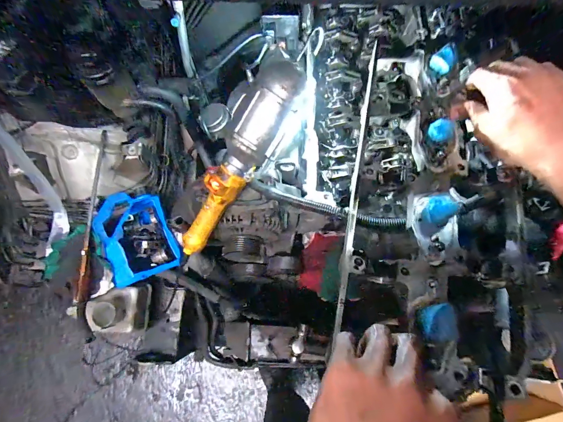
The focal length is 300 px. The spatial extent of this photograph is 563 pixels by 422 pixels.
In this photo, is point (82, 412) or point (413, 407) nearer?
point (413, 407)

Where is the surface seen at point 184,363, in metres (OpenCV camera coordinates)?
(-0.413, 0.647, 1.235)

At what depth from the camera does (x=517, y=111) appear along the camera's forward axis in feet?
0.984

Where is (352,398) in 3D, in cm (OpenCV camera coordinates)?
(4.4, 11.8, 18.7)

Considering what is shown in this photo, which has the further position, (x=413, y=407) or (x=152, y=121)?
(x=152, y=121)

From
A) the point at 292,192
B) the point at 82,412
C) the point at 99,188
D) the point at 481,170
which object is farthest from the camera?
the point at 82,412

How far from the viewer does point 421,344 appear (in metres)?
0.269

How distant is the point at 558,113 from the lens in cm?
28.9

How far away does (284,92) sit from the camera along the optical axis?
0.364 meters

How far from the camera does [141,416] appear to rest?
3.883ft

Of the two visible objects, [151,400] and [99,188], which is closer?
[99,188]

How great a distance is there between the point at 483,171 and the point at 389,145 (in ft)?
0.703

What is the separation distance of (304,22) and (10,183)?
737 millimetres

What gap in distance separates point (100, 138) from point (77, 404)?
1.058 metres

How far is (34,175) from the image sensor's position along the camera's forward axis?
2.133ft

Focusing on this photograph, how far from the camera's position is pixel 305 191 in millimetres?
477

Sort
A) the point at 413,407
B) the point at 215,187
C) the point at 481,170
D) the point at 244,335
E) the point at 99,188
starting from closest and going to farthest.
the point at 413,407
the point at 481,170
the point at 215,187
the point at 99,188
the point at 244,335

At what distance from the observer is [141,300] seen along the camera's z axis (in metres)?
0.704

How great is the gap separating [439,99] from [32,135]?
80.5 cm

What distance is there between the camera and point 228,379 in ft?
4.054

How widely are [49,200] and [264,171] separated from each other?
0.580m

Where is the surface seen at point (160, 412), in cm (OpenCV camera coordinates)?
(-49.9, 82.4, 118.9)

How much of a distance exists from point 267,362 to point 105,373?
81.3cm
